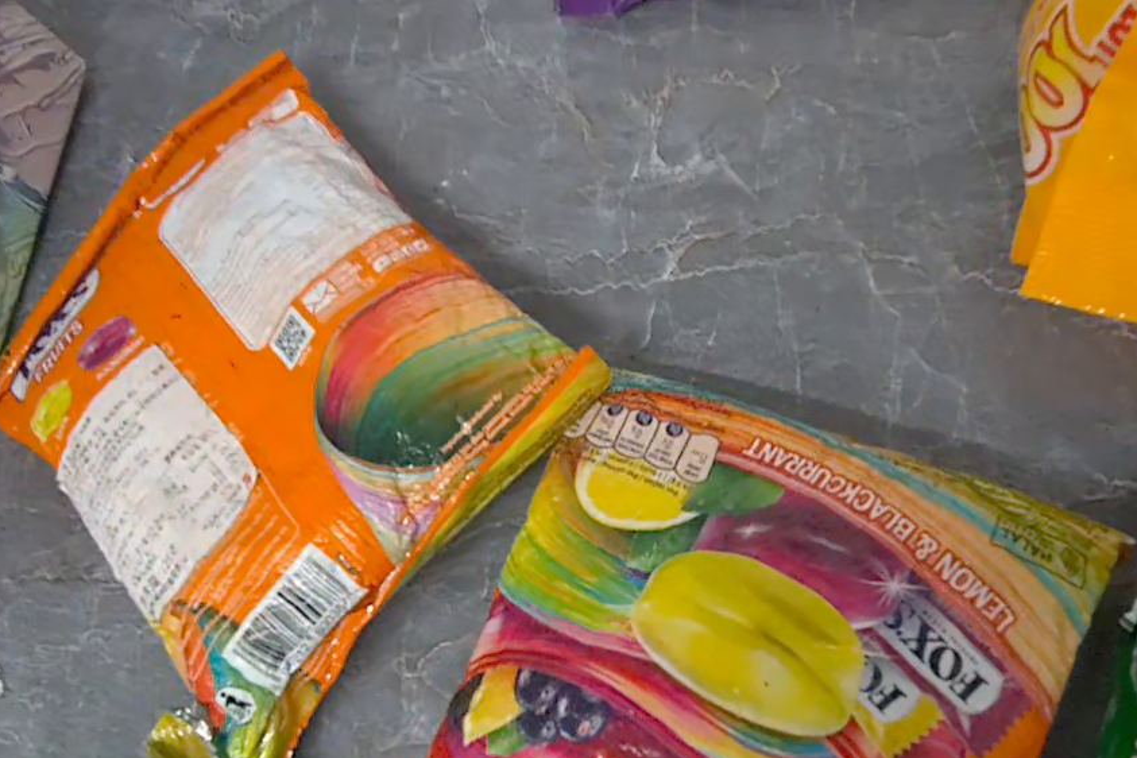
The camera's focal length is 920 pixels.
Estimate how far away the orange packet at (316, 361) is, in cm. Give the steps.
Actual size ≈ 11.7 cm
Edge pixels: (115, 572), (433, 240)
Apparent size = sqrt((433 - 115)^2 + (572 - 240)^2) = 460 px
Depth = focal length * actual size / apparent size = 920 * 11.7 / 460 = 23.4 cm
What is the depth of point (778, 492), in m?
0.200
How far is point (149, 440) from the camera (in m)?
0.243
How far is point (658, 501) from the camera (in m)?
0.209
